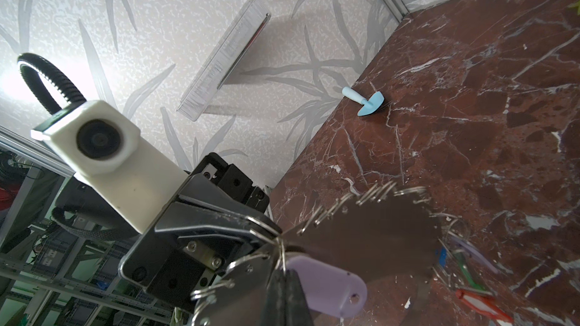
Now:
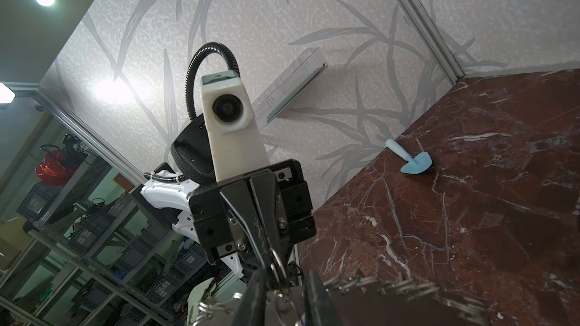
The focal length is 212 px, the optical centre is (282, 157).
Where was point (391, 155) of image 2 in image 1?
[349, 103]
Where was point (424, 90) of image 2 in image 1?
[374, 33]
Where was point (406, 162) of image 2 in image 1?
[362, 106]
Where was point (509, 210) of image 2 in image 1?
[452, 124]
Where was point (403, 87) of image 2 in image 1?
[352, 33]
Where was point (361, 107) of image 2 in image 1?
[314, 60]
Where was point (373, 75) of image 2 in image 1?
[322, 24]
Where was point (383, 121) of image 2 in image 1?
[338, 72]
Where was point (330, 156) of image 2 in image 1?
[292, 116]
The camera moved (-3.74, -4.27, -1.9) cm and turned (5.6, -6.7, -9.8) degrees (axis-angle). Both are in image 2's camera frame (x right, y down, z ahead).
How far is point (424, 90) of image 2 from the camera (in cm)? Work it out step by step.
Same point in image 1: (374, 33)
Lens distortion: small, but non-square pixels can throw off triangulation
Depth by eye ≈ 73.0 cm
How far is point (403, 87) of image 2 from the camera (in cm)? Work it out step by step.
Same point in image 1: (352, 33)
Lens distortion: small, but non-square pixels can throw off triangulation
Depth by eye ≈ 72.7 cm
